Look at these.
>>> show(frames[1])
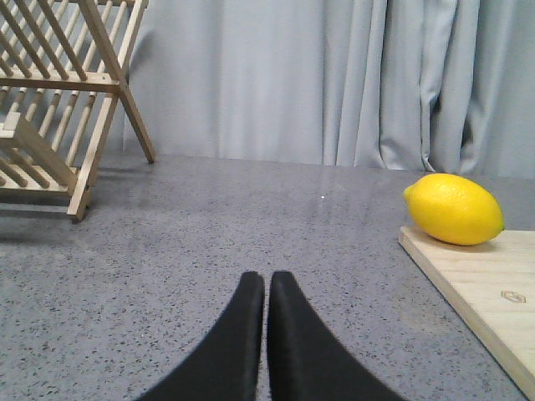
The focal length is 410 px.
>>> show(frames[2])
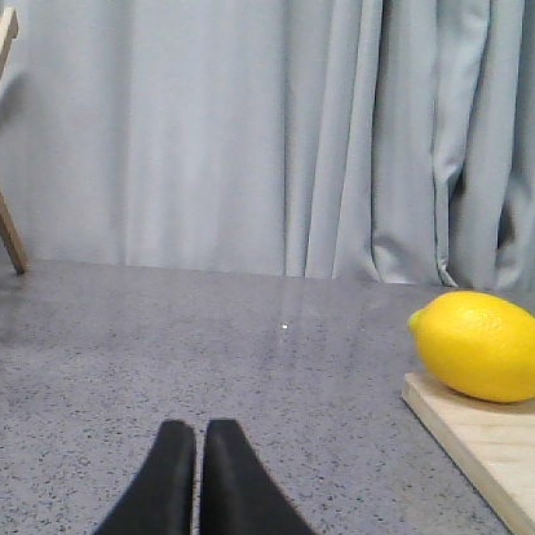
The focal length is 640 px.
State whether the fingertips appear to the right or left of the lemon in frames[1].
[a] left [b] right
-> [a] left
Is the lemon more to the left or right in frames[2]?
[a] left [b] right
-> [b] right
